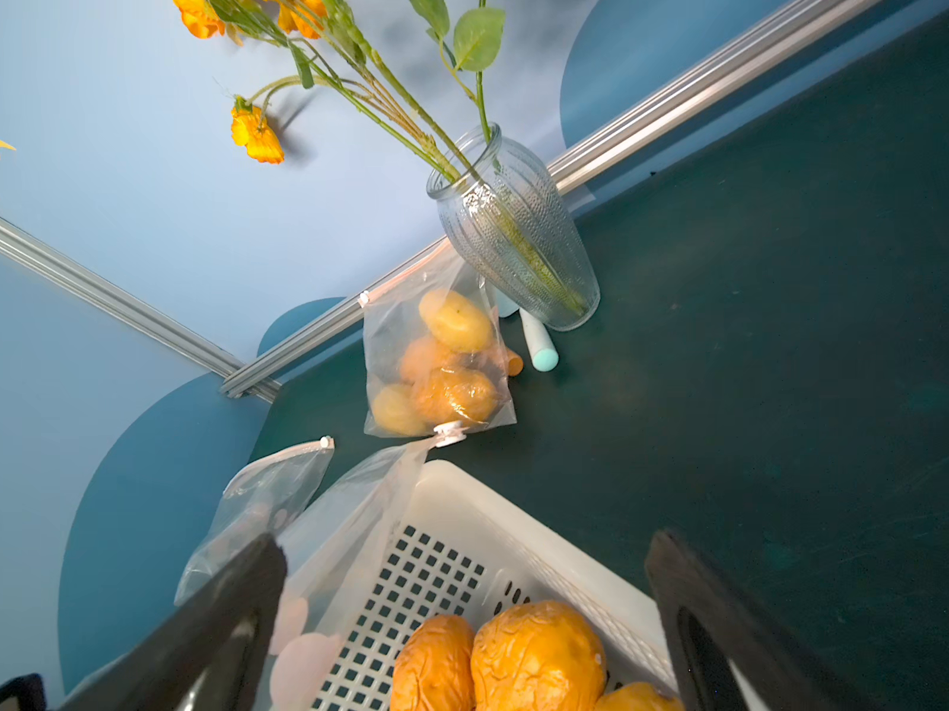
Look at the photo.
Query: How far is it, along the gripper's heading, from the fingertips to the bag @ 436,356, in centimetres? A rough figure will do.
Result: 32 centimetres
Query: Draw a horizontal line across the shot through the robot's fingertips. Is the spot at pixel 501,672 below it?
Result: yes
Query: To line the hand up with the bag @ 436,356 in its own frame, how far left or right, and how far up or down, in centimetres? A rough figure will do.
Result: 3 centimetres left; 13 centimetres down
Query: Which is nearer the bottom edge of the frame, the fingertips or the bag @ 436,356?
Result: the fingertips
